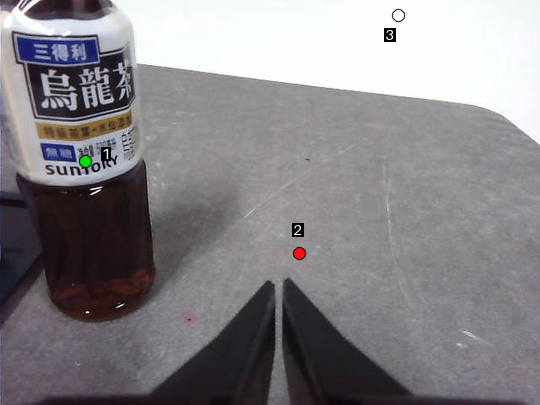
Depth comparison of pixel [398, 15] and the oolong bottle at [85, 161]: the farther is pixel [398, 15].
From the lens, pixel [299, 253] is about 312 mm away.
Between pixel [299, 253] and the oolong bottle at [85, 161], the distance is 183 mm.
